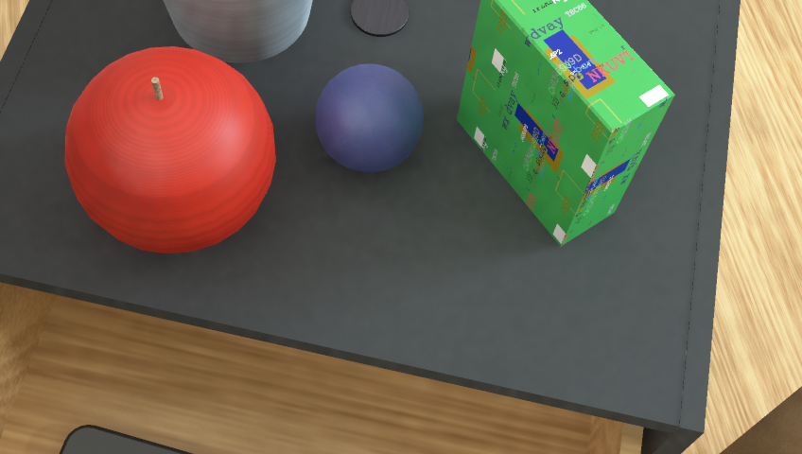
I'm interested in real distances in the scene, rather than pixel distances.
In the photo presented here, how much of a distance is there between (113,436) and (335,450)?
98mm

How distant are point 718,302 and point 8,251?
1.388ft

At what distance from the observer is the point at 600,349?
40.9 centimetres

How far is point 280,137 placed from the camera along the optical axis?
1.453 ft

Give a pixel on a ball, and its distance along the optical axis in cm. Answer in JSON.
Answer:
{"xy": [369, 118], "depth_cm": 40.3}

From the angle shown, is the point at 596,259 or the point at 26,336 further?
the point at 26,336

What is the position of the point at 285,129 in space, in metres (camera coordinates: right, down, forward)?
(-0.048, -0.040, 0.445)

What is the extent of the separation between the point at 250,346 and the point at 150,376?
0.047m

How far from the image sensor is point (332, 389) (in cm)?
49.8

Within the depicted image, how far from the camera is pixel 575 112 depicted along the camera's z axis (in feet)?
1.197

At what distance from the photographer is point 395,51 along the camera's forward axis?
466 mm

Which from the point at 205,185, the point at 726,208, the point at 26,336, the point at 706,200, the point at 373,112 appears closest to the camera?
the point at 205,185

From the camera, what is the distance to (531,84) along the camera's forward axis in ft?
1.252

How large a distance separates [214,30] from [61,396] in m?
0.183

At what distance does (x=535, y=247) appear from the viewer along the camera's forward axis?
42.7 centimetres

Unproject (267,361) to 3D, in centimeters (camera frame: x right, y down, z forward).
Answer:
(-6.2, 6.3, 50.2)

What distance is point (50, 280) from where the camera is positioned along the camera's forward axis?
408mm

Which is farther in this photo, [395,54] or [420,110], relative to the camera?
[395,54]
